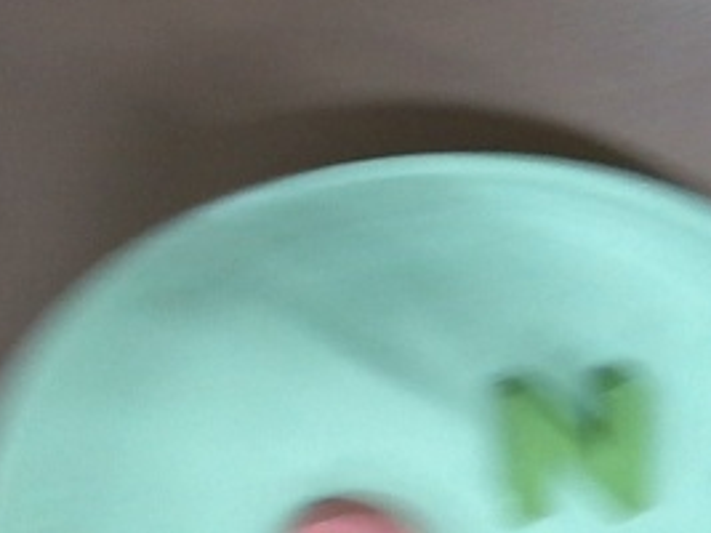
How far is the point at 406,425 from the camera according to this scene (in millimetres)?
222

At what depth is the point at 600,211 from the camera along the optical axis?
0.631ft

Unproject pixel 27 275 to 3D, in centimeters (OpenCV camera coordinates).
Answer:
(-6.9, 0.2, 21.7)

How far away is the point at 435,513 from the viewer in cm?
23.0

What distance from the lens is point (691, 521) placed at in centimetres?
22.6

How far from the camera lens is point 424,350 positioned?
0.215m

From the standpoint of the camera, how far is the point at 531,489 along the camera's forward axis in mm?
224

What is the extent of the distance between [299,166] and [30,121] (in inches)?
2.14

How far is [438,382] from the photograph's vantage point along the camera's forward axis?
0.218 m

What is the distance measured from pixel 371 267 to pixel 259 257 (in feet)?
0.074

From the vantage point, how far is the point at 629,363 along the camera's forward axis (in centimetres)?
21.2

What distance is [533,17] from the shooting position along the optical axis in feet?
0.616

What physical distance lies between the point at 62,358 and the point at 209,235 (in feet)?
0.126

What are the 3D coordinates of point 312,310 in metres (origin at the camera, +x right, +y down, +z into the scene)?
(-0.009, 0.009, 0.213)

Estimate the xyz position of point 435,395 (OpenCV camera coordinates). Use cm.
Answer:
(1.7, 2.7, 21.9)

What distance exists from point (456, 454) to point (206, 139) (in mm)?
85

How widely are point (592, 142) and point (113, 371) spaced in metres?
0.105
